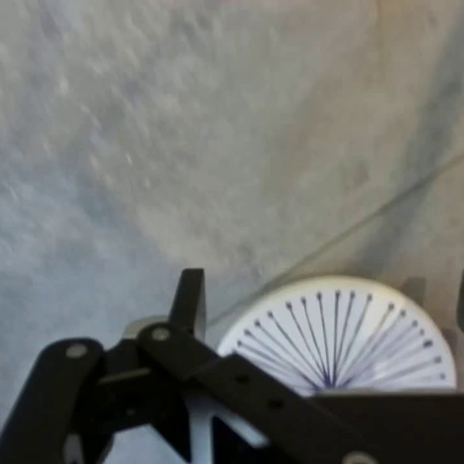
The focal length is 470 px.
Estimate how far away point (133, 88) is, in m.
0.164
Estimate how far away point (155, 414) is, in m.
0.118
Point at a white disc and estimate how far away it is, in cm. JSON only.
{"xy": [336, 341], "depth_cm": 18.6}
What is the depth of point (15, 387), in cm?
21.1
